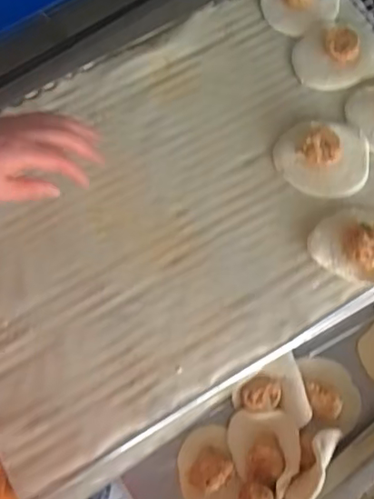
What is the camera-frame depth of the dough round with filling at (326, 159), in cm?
59.7
